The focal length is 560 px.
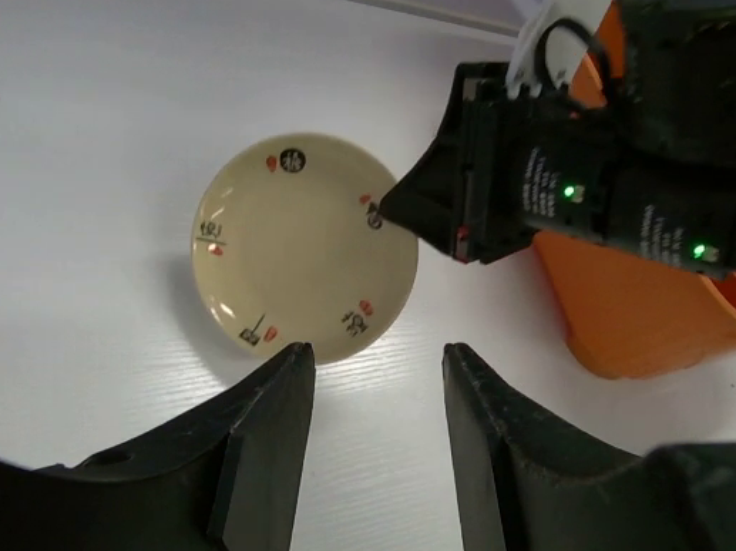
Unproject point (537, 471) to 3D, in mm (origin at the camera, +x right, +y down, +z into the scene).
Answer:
(19, 22, 59)

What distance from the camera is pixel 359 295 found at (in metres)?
0.370

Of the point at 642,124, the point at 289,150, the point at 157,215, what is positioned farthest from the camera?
the point at 157,215

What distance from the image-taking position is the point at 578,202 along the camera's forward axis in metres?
0.241

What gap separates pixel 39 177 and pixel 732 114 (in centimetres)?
41.6

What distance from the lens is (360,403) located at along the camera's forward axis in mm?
416

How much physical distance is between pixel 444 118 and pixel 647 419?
15.87 inches

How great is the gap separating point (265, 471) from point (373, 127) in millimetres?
506

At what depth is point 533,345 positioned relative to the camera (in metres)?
0.514

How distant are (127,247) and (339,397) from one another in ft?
0.610

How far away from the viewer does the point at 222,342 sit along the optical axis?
39.7 cm

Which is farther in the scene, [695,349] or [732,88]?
[695,349]

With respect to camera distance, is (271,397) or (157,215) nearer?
(271,397)

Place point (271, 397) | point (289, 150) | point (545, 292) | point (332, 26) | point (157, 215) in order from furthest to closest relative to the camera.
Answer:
point (332, 26) → point (545, 292) → point (157, 215) → point (289, 150) → point (271, 397)

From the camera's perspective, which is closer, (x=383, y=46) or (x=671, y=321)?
(x=671, y=321)

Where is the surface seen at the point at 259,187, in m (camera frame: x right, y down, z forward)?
(-0.071, -0.058, 0.376)

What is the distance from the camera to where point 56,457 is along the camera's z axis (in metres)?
0.325

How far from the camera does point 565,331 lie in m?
0.542

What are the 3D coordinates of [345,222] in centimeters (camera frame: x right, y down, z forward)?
(-1.5, -3.5, 37.6)

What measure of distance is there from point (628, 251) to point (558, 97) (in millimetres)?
82

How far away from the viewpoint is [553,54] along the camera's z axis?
258 millimetres

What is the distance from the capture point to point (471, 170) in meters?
0.268

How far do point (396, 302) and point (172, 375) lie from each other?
0.511 ft
